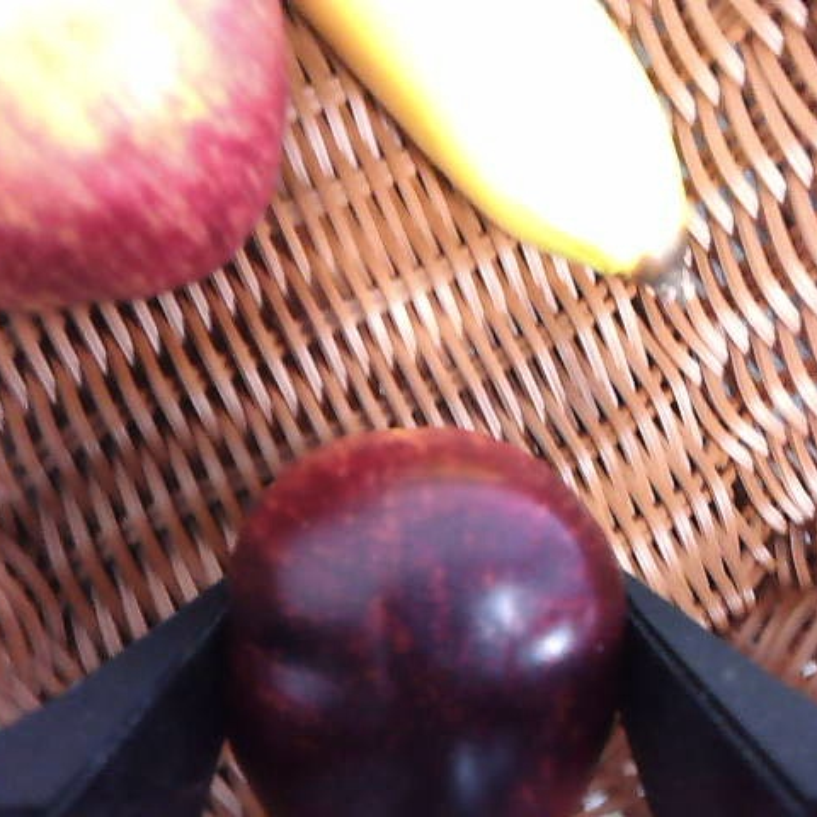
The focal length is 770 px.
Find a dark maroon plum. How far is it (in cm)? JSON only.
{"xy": [426, 620], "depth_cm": 8.8}
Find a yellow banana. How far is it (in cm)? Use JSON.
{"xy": [528, 101], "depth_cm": 12.4}
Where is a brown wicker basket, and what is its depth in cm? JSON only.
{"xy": [756, 429], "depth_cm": 15.5}
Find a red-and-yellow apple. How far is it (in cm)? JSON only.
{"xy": [75, 148], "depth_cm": 9.0}
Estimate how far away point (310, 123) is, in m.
0.157
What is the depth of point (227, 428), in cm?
15.0
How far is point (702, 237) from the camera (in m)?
0.147
